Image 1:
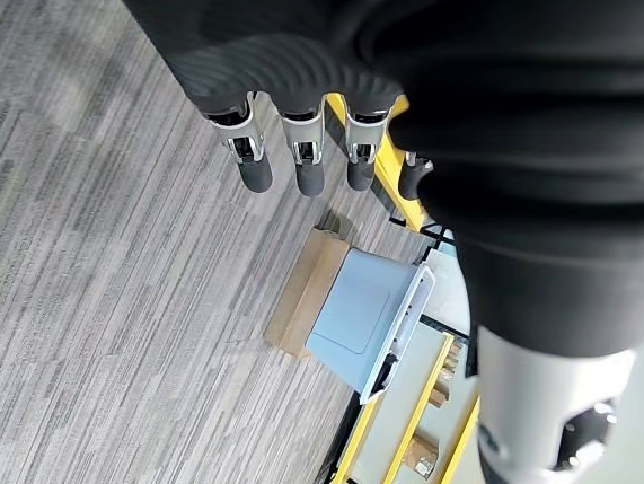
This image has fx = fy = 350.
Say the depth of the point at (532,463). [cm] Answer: 6.4 cm
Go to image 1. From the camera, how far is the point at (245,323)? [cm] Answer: 98.5 cm
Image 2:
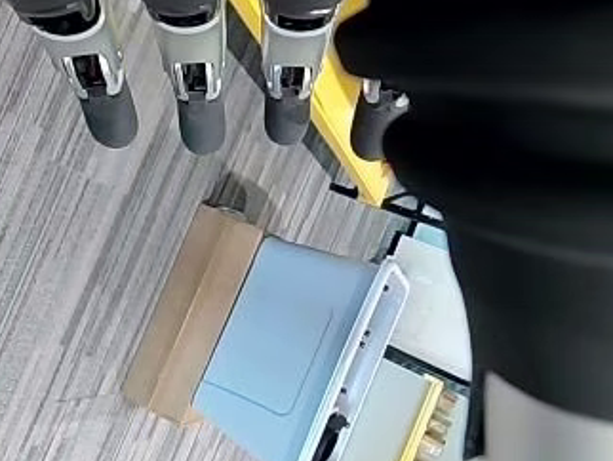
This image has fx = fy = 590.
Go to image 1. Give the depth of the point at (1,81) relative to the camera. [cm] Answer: 43.7 cm
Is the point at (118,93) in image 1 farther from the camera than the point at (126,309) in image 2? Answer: No
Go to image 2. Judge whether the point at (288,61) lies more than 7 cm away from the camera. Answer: Yes
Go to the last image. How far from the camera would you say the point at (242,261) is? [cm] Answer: 106.4 cm
